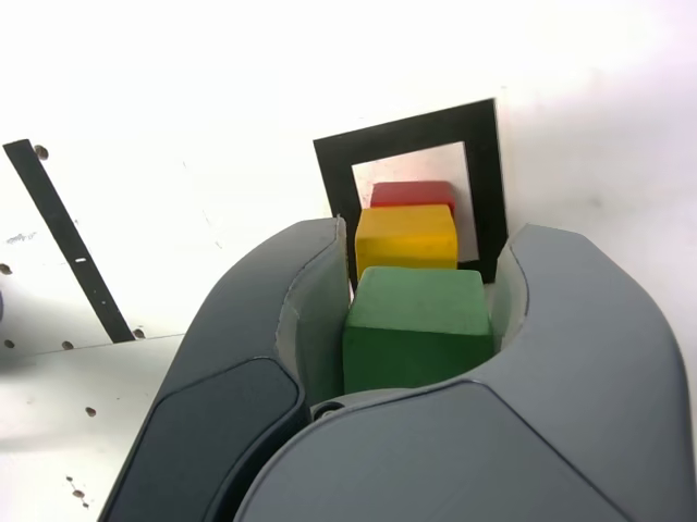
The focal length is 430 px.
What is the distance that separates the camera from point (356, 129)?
0.23 meters

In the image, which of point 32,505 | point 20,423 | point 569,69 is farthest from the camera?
point 32,505

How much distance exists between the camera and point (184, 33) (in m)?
0.22

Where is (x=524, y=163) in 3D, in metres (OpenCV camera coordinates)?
(0.096, -0.053, 0.227)

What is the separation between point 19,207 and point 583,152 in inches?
13.57

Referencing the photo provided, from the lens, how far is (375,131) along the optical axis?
0.23 m

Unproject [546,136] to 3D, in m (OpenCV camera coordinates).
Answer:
(0.105, -0.065, 0.220)

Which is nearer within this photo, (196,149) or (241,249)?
(196,149)

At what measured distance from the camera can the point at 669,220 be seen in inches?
9.05

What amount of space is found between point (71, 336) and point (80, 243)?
0.274 feet

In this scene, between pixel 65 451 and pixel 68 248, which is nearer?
pixel 68 248

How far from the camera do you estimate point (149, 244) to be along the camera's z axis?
0.28m

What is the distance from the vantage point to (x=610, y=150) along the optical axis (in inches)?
8.62

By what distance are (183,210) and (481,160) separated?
179 mm

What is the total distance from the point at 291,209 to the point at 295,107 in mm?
58

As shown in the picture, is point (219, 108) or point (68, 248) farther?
point (68, 248)

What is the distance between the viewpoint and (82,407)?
351 millimetres

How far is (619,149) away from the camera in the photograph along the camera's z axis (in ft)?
0.72

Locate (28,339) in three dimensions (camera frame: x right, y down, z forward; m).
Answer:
(-0.245, 0.061, 0.326)

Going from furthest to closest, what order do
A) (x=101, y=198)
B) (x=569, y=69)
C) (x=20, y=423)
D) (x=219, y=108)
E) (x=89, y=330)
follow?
(x=20, y=423) > (x=89, y=330) > (x=101, y=198) > (x=219, y=108) > (x=569, y=69)

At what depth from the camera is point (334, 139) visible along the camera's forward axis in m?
0.23

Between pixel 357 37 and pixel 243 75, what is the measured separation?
64mm

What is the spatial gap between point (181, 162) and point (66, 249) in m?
0.11
